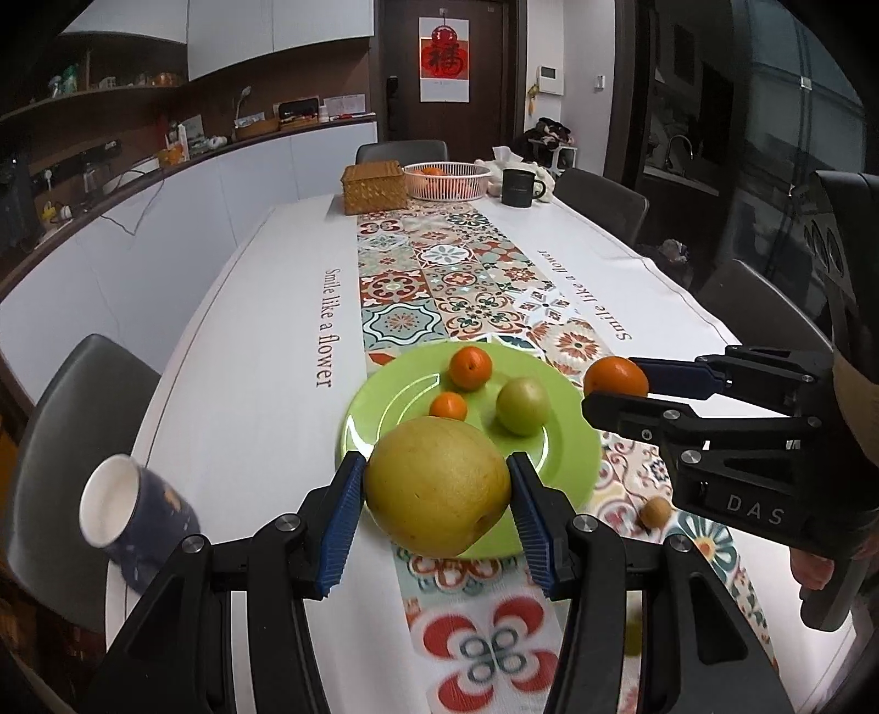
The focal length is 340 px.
Operator: Ignore everything else; how wide is the large yellow pear? Reply in plain English.
Robot: Around 1.8 in across.
Operator: Which lies at a shorter distance from the camera: the wicker box or the large yellow pear? Reply in plain English.
Robot: That's the large yellow pear.
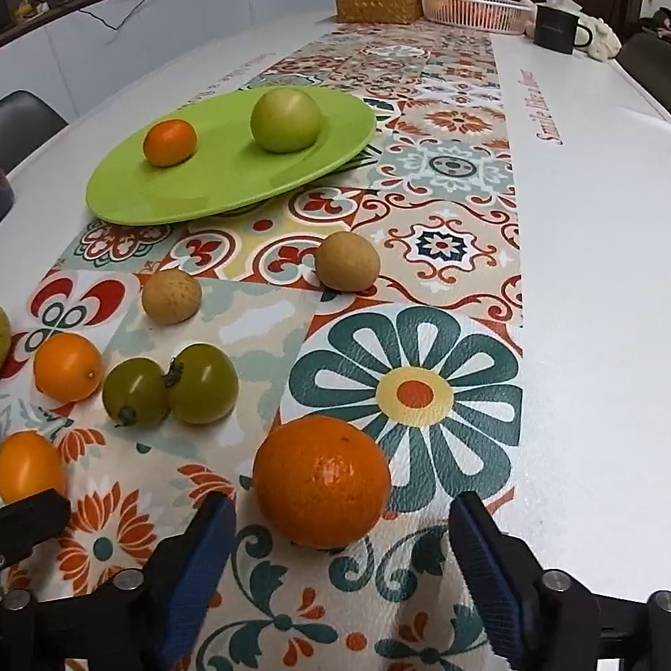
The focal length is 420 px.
Operator: Ignore everything else; how wide is the dimpled mandarin? Reply in plain English.
Robot: Around 1.6 in across.
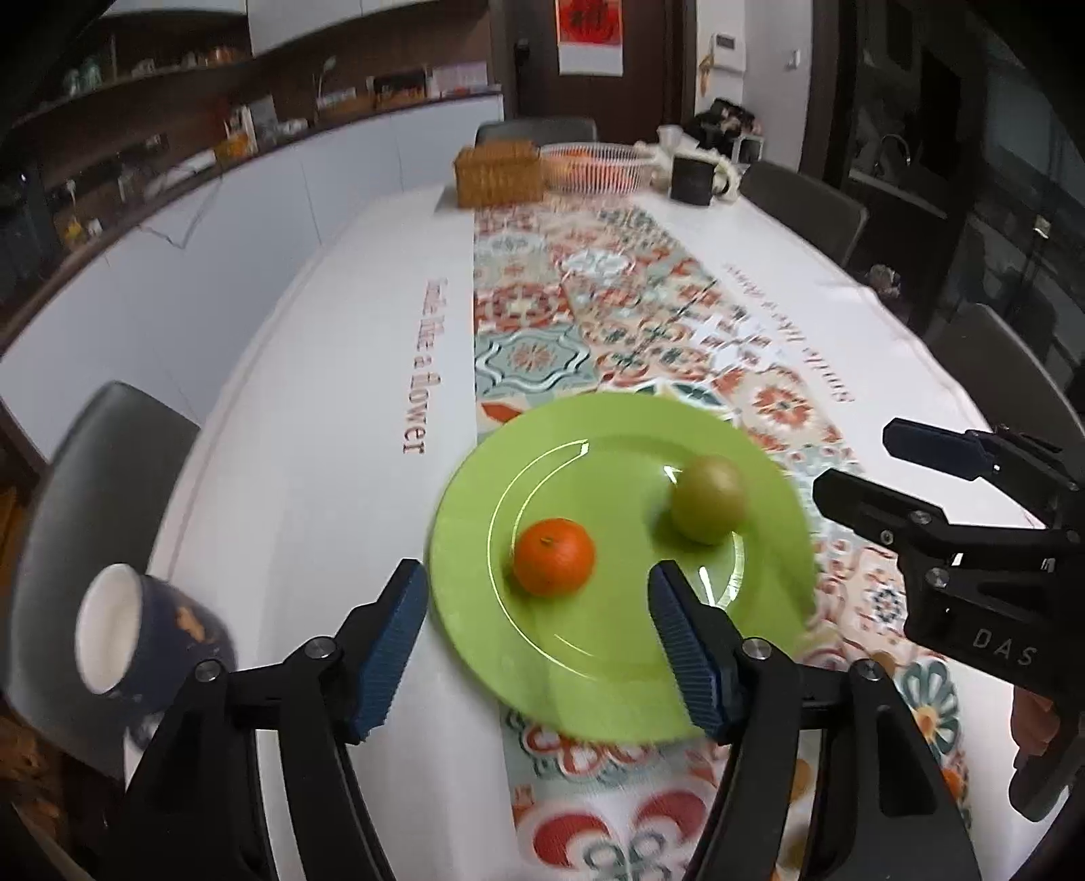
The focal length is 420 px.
Operator: Ignore everything else; how wide is the mandarin? Reply in plain English.
Robot: Around 1.6 in across.
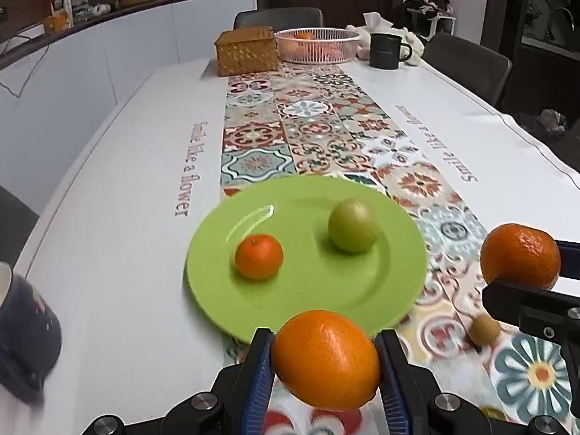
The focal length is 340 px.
Operator: Ignore everything else; how wide is the small tangerine? Reply in plain English.
Robot: Around 1.6 in across.
